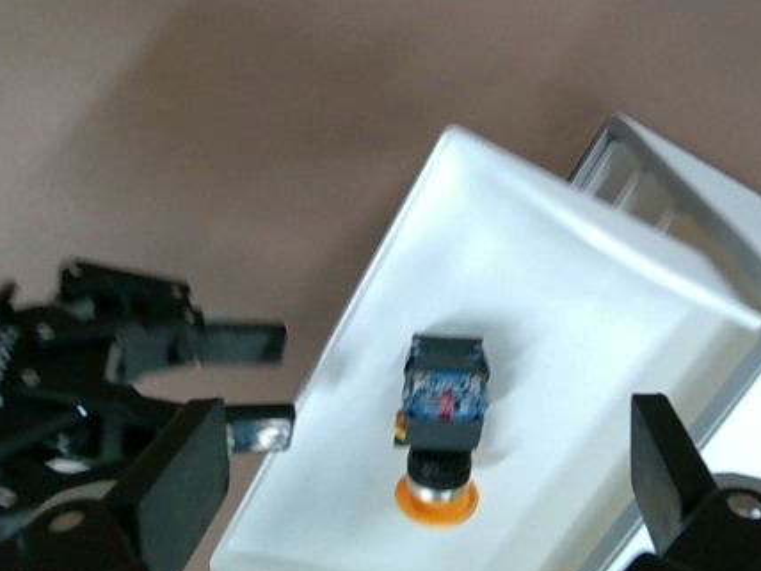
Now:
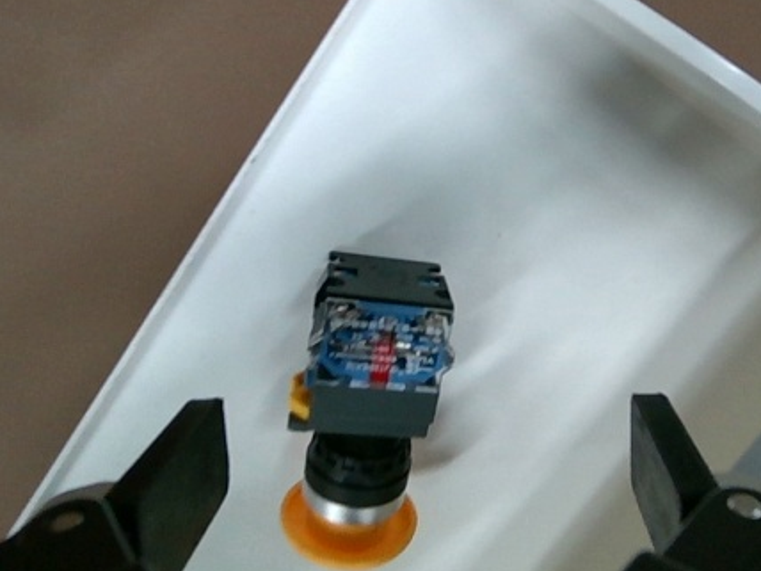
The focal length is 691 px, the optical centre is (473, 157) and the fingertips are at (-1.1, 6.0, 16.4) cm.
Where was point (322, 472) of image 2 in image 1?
[417, 470]
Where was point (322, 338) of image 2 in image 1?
[409, 394]
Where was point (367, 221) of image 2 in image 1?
[435, 315]
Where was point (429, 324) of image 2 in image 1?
[472, 383]
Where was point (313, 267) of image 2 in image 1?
[403, 344]
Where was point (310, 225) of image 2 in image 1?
[400, 319]
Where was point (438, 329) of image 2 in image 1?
[478, 386]
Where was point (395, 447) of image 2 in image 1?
[459, 455]
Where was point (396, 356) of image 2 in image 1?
[454, 403]
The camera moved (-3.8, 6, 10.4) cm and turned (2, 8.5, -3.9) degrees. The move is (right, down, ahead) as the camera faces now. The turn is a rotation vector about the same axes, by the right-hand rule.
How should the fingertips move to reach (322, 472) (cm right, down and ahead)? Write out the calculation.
Same point in image 1: (417, 470)
Lens distortion: small, but there's too little parallax to triangulate reliably
Depth ~ 18.4 cm
Right of the camera = (x - centre x) * depth / focal length = (322 - 473) * 18.4 / 691 = -4.0 cm
Down from the camera = (y - centre y) * depth / focal length = (472 - 157) * 18.4 / 691 = 8.4 cm
From the fingertips = (right, down, depth) - fingertips = (-4.0, 8.4, 18.4) - (-1.1, 6.0, 16.4) = (-2.9, 2.4, 2.0) cm
Between the fingers? no
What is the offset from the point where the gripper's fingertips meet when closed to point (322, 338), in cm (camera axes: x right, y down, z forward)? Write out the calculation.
Same point in image 1: (409, 394)
Lens distortion: small
Corrected for the turn = (409, 394) rotated by (-2, -8.5, 3.9) degrees = (284, 420)
Shift in y = 420 - 338 = 82 px
Pixels from centre = 420 - 157 = 263 px
Depth = (focal length * move down - pixels from centre * move ahead) / shift = (691 * 6 - 263 * 10.4) / 82 = (4146 - 2735.2) / 82 = 1410.8 / 82 = 17.2 cm
Right of the camera = (x - centre x) * depth / focal length = (322 - 473) * 17.2 / 691 = -3.8 cm
Down from the camera = (y - centre y) * depth / focal length = (338 - 157) * 17.2 / 691 = 4.5 cm
From the fingertips = (right, down, depth) - fingertips = (-3.8, 4.5, 17.2) - (-1.1, 6.0, 16.4) = (-2.7, -1.5, 0.8) cm
Between the fingers? maybe
